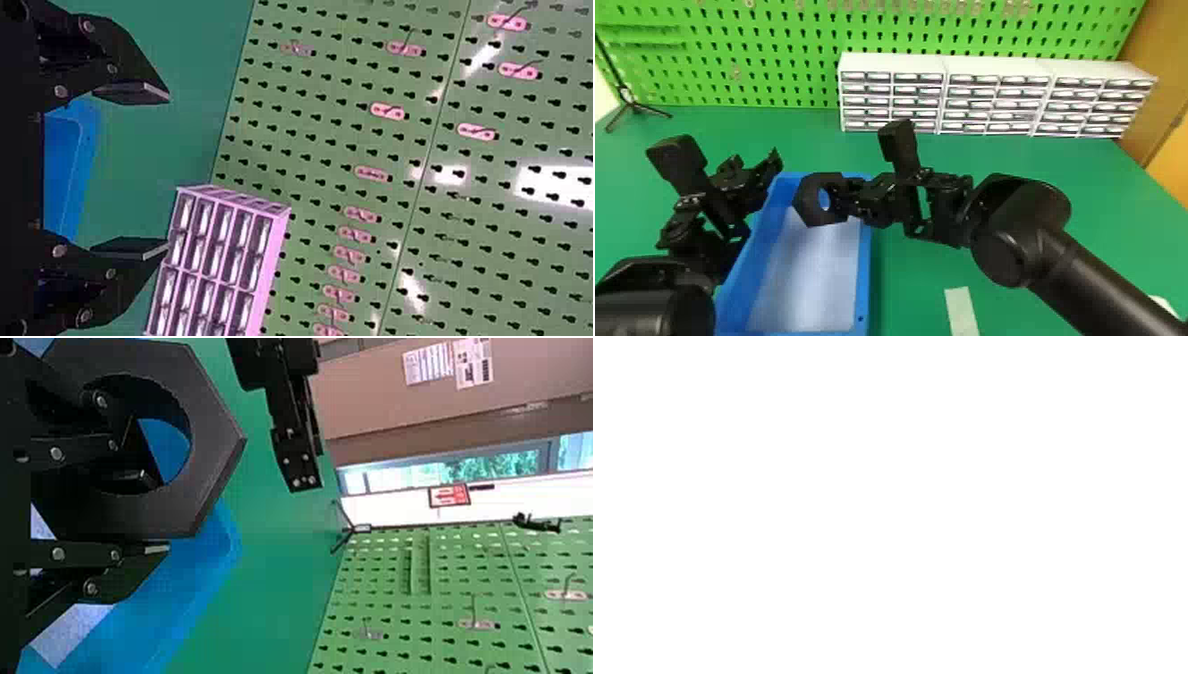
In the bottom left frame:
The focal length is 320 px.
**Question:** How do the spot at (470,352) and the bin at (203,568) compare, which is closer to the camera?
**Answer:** bin at (203,568)

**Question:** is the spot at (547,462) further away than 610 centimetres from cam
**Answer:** No

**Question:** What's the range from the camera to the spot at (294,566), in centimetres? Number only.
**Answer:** 75.9

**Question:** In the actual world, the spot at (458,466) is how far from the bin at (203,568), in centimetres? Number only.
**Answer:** 344.4

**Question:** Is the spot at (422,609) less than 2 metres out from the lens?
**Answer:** Yes

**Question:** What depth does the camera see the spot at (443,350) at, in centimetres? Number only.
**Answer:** 215.4

